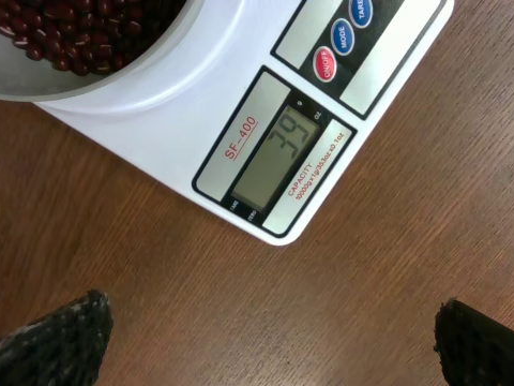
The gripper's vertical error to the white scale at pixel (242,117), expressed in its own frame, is 0.03 m up.
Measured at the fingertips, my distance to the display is 0.10 m.
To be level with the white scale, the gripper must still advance 0.09 m.
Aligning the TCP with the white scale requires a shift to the left.
